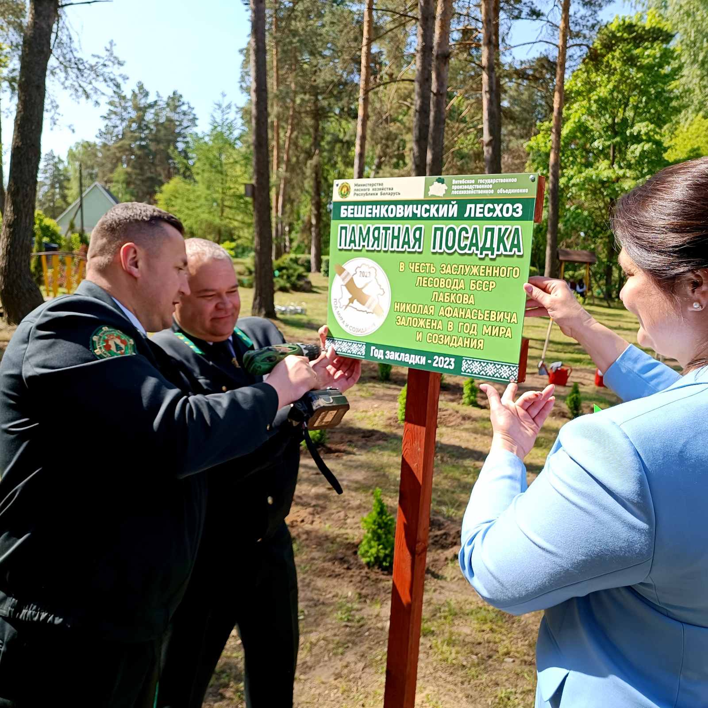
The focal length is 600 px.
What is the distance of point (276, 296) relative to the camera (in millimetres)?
20922

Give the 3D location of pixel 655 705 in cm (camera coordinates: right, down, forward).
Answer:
(56, 65, 111)

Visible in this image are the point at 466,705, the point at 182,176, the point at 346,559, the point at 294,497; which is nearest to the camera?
the point at 466,705

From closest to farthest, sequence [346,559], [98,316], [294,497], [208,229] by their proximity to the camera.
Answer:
1. [98,316]
2. [346,559]
3. [294,497]
4. [208,229]

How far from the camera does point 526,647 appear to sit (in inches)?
140

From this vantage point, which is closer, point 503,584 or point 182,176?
point 503,584

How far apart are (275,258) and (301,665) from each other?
29382 mm

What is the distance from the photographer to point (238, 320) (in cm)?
274

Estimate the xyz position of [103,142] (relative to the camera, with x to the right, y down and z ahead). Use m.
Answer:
(-28.12, -23.74, 67.75)

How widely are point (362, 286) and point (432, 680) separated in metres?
2.25

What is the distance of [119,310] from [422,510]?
139cm

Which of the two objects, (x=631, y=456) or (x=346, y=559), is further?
(x=346, y=559)

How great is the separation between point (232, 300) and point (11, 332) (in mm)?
9594

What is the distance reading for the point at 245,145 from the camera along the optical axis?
128ft

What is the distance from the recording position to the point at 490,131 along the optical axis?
12523mm

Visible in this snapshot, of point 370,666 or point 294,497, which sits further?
point 294,497

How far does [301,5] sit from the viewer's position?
901 inches

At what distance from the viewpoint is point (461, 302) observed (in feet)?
6.78

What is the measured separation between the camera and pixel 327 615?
12.3ft

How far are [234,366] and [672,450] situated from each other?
1.78 m

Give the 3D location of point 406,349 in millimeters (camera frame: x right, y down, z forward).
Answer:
(196, -16, 2230)

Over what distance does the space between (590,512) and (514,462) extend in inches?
14.7

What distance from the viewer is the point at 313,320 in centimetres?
1572
